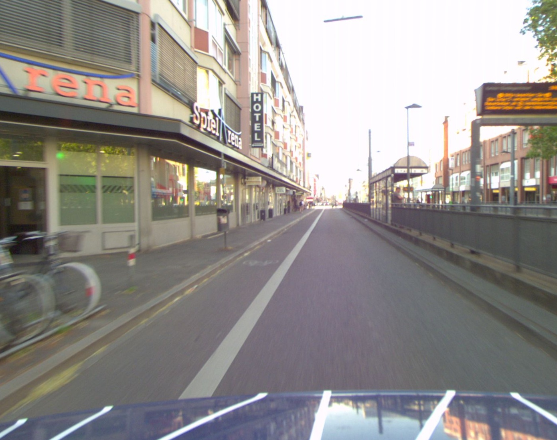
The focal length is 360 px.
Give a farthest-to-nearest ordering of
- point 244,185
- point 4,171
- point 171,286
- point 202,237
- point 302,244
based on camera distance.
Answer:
point 244,185 → point 202,237 → point 302,244 → point 4,171 → point 171,286

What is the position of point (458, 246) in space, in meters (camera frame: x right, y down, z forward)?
(3.79, 0.56, 7.23)

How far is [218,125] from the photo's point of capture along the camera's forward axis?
13356 mm

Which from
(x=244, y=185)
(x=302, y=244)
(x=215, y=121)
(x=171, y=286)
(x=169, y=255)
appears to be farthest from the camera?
(x=244, y=185)

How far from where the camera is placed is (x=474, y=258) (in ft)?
20.7

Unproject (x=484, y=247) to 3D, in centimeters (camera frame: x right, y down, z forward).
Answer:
(359, 48, 593)

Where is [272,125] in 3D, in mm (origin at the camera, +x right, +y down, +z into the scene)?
(-319, -8627, 33490)

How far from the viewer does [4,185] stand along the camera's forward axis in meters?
10.5

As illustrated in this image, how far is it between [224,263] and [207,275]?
138 centimetres

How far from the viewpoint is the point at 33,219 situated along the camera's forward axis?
398 inches

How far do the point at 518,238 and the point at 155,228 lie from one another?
9527mm

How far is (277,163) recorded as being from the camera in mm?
27353

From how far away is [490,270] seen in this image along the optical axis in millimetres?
5788

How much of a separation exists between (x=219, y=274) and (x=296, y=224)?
56.2ft

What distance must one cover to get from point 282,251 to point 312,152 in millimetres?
59191

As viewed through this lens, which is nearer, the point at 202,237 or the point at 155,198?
the point at 155,198

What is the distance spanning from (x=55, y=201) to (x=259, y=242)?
22.0 ft

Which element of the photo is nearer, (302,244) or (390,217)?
(302,244)

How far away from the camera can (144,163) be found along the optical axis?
1056cm

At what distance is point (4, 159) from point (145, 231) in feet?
11.0

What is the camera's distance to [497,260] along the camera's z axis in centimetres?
545

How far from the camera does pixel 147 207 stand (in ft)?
35.2

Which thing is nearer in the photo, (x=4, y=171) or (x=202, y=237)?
(x=4, y=171)
